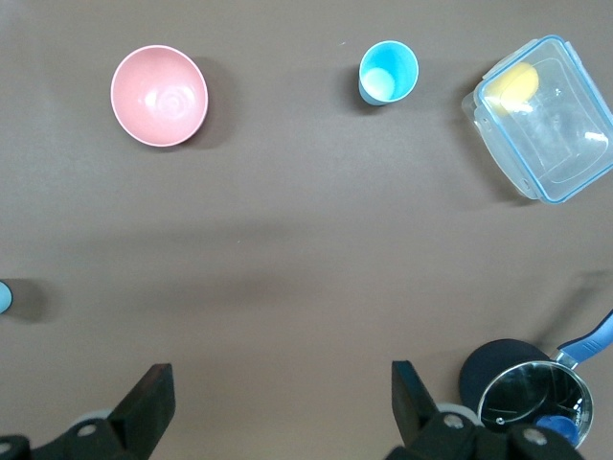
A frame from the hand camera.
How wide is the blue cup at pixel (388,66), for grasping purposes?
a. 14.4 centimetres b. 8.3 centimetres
b
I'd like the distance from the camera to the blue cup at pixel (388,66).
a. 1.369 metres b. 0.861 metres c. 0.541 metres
c
